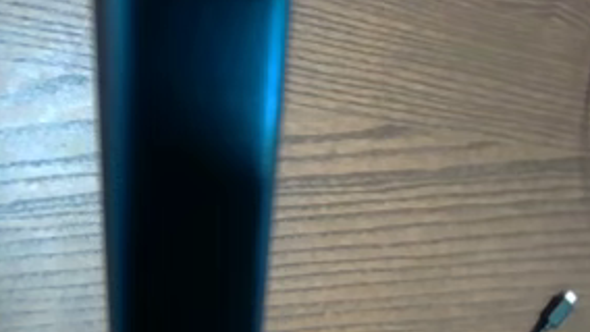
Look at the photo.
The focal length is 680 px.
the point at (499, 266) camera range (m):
0.44
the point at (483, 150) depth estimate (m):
0.43
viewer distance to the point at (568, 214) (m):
0.48
